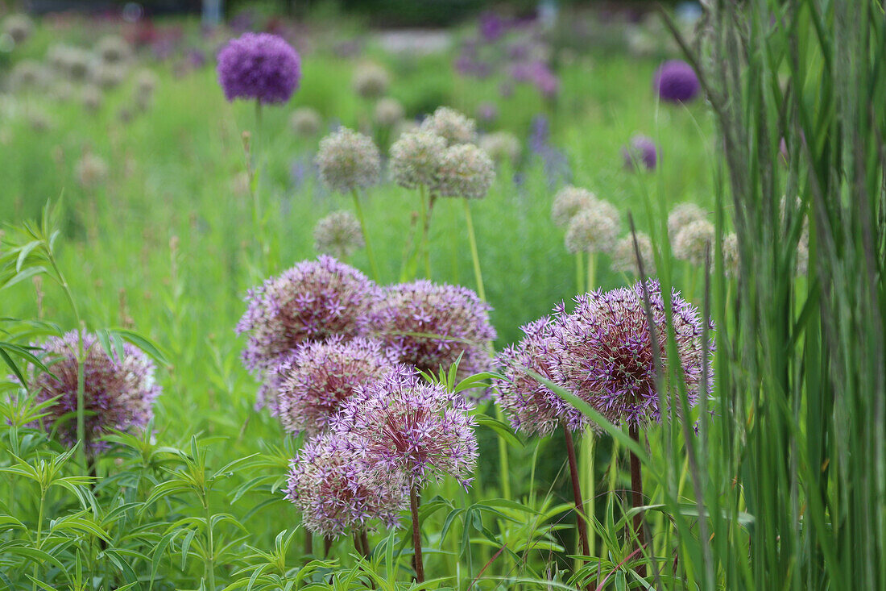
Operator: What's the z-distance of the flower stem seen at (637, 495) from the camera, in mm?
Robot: 903
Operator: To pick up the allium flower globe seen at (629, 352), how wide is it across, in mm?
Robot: 128
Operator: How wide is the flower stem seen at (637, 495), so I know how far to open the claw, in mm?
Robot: 9
